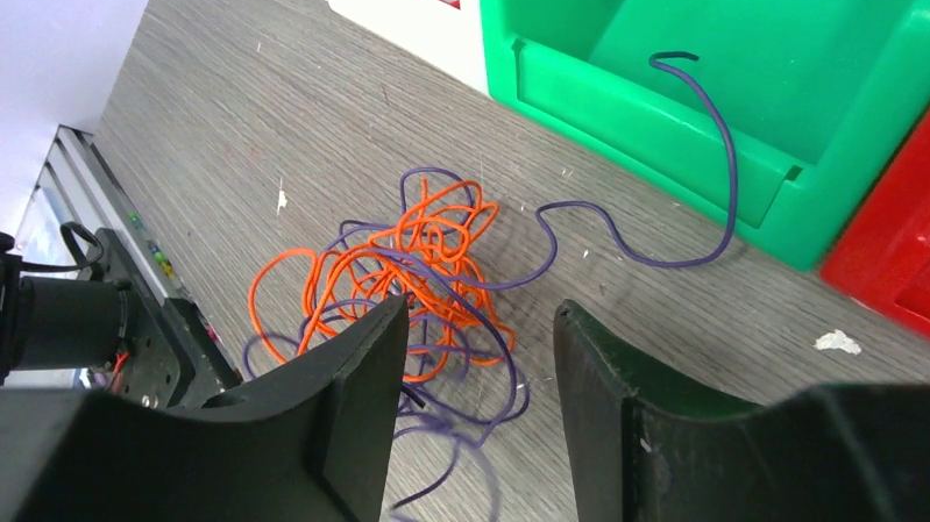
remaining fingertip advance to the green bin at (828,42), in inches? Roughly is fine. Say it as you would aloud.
three inches

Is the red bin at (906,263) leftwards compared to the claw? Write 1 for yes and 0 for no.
0

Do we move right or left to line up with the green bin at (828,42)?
right

